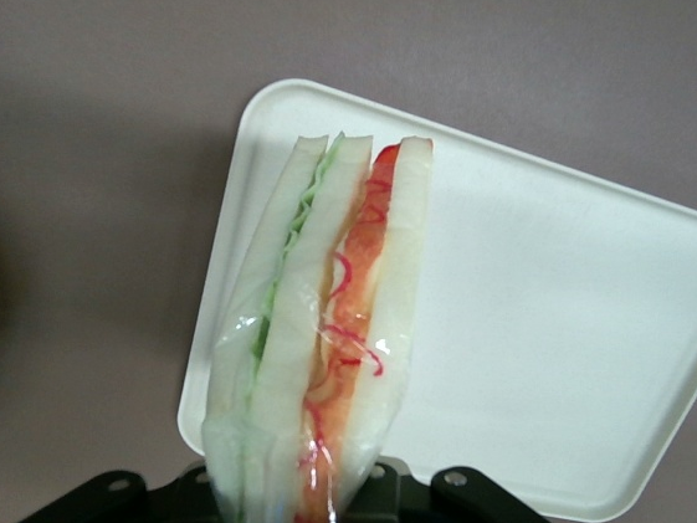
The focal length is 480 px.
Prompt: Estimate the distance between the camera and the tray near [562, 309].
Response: 34.5 cm

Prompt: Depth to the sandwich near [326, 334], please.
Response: 11.5 cm

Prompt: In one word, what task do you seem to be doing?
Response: Serving

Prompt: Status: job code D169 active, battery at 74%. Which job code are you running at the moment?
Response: I'm running job code D169.

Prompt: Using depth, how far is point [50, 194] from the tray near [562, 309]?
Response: 35.0 cm

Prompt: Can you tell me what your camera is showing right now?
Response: A sandwich in clear wrapping is positioned over a white rectangular tray on a plain grey-brown surface, with black gripper parts visible at the bottom edge.

